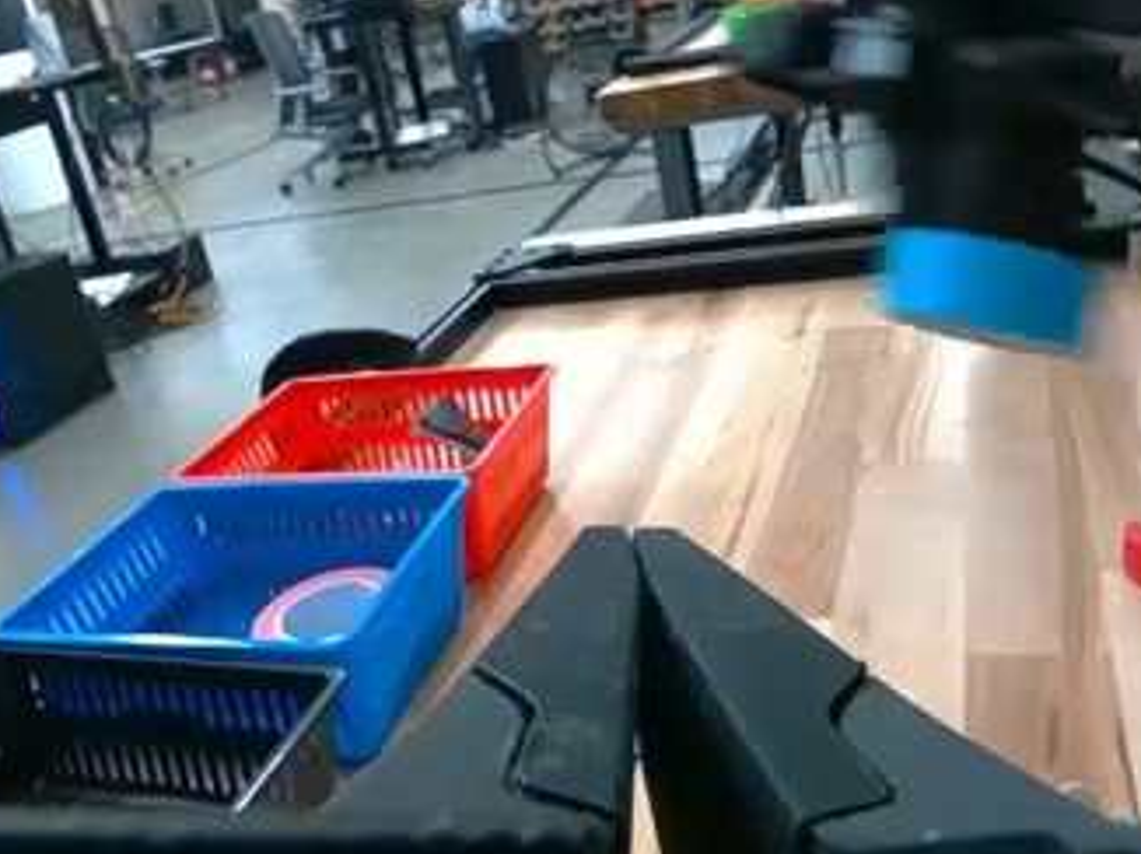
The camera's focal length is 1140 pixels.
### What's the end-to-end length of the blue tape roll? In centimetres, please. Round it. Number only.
6

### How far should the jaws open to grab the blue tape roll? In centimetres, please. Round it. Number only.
3

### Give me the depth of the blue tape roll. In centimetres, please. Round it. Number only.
34

